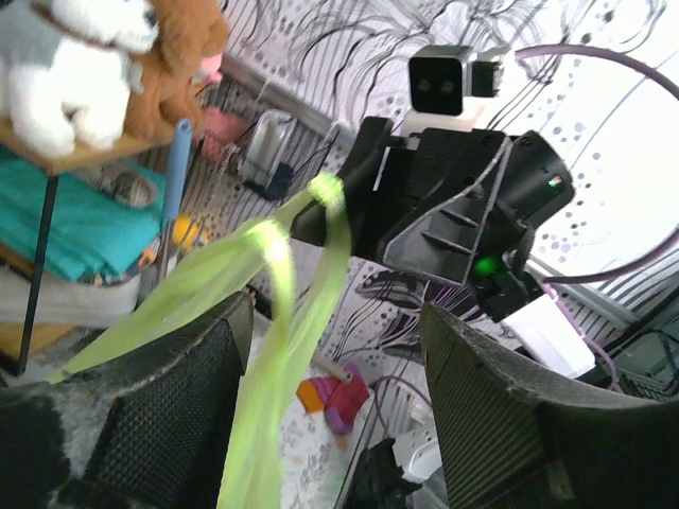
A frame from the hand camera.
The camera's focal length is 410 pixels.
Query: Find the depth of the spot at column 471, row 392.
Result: 3.6 inches.
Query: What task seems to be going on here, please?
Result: Robot grippers handling a green strip
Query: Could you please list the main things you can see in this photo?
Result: Plush toys, robot gripper, green strip, cables, teal cloth
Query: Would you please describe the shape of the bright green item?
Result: It is a long, thin strip folded over into a loop.
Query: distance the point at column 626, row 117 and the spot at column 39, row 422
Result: 32.0 inches.
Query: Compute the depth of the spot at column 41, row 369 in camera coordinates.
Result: 24.7 inches.
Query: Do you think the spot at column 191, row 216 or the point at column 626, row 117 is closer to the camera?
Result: The point at column 626, row 117.
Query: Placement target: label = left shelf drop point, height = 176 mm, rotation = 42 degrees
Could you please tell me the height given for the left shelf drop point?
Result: The height given for the left shelf drop point is 176 mm.
